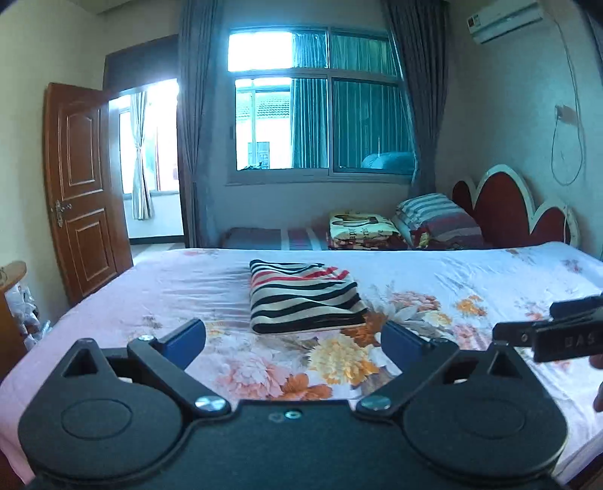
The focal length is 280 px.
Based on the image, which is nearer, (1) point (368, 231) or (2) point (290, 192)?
(1) point (368, 231)

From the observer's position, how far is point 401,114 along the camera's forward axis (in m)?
2.15

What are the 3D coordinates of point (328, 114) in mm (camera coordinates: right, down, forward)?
(281, -1172, 2111)

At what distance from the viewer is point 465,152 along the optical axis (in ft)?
6.61

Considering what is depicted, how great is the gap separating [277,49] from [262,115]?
622 millimetres

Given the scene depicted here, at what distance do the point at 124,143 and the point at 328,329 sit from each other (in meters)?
4.18

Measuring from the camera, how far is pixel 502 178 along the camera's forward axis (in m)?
1.51

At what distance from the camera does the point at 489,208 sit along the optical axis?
169.5 centimetres

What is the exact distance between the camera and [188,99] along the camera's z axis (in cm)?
177.9

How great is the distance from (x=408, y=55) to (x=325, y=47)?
72.3 centimetres

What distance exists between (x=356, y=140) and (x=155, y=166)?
2.73m

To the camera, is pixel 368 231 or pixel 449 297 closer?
pixel 449 297

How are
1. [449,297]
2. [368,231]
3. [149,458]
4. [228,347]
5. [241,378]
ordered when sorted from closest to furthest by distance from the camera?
[149,458]
[241,378]
[228,347]
[449,297]
[368,231]

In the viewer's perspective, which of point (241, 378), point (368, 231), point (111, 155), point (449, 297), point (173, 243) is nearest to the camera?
point (241, 378)

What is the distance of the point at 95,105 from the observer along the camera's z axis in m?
1.67

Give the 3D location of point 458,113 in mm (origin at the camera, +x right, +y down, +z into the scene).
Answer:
(1480, -1283, 1961)

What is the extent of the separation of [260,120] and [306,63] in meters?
0.65

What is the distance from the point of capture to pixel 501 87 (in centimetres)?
134.9

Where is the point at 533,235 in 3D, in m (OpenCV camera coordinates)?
(1.475, -0.129, 1.257)

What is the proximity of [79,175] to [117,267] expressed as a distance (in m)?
0.92

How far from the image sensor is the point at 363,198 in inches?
88.24

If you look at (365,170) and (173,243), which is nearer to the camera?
(365,170)

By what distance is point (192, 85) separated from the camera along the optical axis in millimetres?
1743
